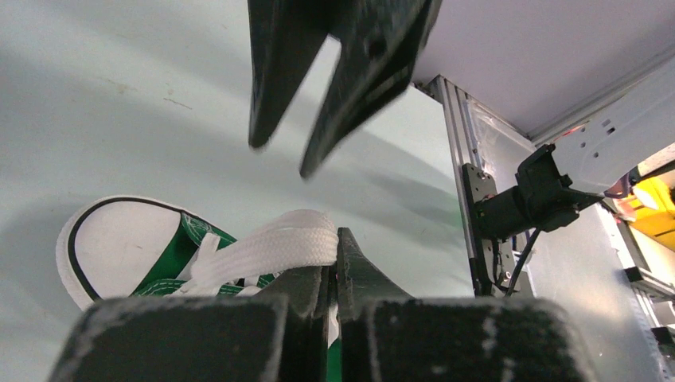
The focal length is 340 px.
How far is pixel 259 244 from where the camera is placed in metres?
0.096

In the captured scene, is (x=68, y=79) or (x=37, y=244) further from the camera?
(x=68, y=79)

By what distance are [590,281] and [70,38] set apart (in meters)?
0.821

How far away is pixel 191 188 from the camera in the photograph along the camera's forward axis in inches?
11.46

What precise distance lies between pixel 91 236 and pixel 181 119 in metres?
0.148

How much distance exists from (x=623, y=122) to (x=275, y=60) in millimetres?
358

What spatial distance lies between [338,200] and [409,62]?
23.4cm

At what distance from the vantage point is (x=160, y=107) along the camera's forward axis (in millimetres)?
310

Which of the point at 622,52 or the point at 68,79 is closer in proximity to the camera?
the point at 68,79

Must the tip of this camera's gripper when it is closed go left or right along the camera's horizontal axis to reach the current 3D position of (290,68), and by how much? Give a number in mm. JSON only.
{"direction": "left", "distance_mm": 22}

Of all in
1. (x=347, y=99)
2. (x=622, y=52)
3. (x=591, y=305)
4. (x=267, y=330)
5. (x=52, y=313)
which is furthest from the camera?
(x=622, y=52)

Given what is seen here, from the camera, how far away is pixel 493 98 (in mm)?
710

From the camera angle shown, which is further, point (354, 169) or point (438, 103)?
point (438, 103)

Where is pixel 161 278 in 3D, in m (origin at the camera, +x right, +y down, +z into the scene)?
(-0.110, 0.053, 0.211)

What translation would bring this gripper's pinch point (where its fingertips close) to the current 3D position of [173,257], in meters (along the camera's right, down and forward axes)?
(-0.104, 0.024, 0.068)

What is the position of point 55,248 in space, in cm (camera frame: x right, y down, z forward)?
(-18.6, 3.7, 22.1)

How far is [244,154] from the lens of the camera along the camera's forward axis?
337mm

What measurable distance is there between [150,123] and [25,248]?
0.432 feet

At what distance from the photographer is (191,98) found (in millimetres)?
332

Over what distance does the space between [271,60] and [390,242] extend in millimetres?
282

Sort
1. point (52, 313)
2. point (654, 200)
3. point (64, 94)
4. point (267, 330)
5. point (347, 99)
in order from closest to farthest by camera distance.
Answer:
1. point (267, 330)
2. point (347, 99)
3. point (52, 313)
4. point (64, 94)
5. point (654, 200)

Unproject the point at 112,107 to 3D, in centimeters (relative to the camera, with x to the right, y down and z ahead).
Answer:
(-19.1, -7.1, 28.5)

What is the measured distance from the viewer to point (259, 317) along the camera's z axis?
0.033 m

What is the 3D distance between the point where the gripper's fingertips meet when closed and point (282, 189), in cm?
20.1

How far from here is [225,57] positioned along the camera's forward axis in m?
0.383

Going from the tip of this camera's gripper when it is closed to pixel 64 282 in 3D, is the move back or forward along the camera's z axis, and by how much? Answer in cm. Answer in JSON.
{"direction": "forward", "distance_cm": 5.1}

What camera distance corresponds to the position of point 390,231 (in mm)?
400
